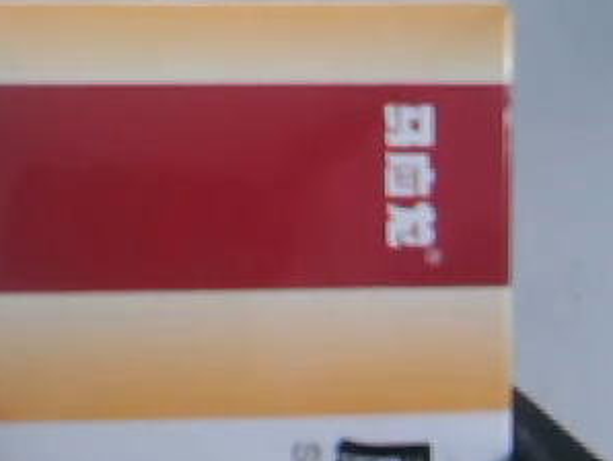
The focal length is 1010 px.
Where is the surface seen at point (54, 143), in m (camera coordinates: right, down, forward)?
(-0.024, -0.008, 0.095)

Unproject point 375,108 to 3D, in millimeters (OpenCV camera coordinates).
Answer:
(7, -12, 100)

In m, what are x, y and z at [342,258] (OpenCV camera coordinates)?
(0.003, 0.003, 0.099)

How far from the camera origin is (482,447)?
102 millimetres

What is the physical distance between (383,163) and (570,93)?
0.188m

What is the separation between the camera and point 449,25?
101 mm

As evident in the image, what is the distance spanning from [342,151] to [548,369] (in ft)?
0.644

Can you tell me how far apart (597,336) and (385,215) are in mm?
199

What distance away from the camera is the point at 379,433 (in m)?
0.100

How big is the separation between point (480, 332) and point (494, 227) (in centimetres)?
1.0

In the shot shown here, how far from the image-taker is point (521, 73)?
0.270m

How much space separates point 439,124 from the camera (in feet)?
0.330

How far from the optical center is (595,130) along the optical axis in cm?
27.7

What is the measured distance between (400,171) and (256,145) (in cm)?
1.4

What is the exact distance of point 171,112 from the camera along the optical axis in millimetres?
97

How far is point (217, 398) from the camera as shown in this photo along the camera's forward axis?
9.8cm

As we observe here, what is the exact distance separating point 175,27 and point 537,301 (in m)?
0.199

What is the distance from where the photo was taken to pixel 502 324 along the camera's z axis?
4.00 inches
